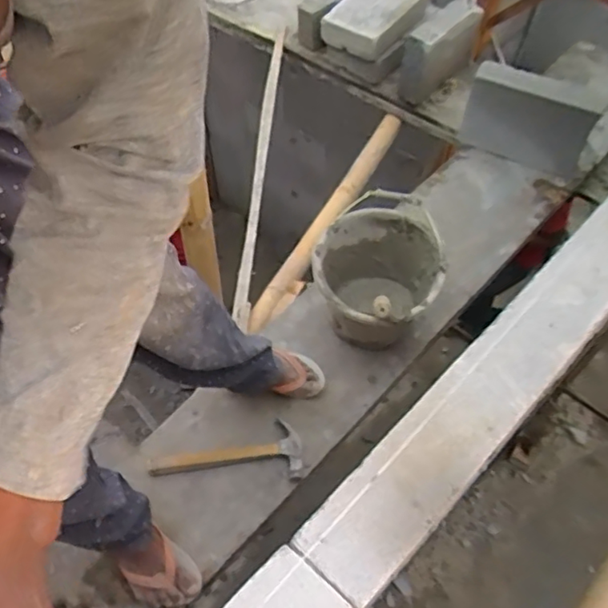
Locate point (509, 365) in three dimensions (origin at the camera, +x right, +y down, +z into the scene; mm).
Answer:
(188, 58, 549)

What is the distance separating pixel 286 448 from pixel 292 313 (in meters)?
0.370

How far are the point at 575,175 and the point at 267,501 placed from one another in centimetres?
119.3

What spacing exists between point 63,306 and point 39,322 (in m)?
0.015

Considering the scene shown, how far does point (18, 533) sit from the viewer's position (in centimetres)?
26.7

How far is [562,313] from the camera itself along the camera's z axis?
0.593 m

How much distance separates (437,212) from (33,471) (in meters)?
1.431

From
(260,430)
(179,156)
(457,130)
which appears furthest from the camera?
(457,130)

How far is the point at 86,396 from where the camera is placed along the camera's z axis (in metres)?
0.304

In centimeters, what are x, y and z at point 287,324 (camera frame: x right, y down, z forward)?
(-4.1, 5.2, 141.2)

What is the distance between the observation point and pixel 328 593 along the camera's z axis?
42.7cm

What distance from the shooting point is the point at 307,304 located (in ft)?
4.673

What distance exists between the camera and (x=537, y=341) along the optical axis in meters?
0.554

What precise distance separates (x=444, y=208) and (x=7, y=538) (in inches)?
57.42

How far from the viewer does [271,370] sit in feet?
3.825

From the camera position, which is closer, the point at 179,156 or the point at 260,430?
the point at 179,156

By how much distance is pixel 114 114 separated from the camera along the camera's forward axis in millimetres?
287

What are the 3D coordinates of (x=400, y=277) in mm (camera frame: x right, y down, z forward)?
(218, -57, 1356)

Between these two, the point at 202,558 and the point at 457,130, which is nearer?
the point at 202,558

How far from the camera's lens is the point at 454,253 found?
4.879 feet

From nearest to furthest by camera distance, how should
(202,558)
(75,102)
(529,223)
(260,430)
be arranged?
1. (75,102)
2. (202,558)
3. (260,430)
4. (529,223)

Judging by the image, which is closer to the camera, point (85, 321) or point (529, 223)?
point (85, 321)

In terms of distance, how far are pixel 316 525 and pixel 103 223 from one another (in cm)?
28.7
